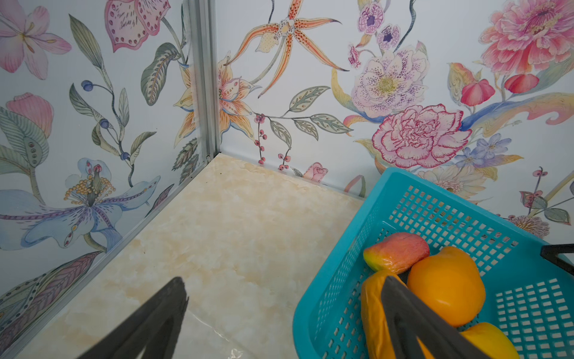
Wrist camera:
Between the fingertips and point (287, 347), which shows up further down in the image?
Point (287, 347)
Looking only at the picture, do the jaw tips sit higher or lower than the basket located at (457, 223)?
Lower
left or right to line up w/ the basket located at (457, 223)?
Right
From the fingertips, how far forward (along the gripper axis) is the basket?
20.7 centimetres
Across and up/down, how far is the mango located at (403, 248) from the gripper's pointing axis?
Right by 18.6 centimetres, then down by 14.9 centimetres
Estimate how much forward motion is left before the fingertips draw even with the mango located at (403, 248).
16.8 centimetres
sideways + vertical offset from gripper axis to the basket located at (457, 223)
Right by 29.4 centimetres, then down by 13.5 centimetres
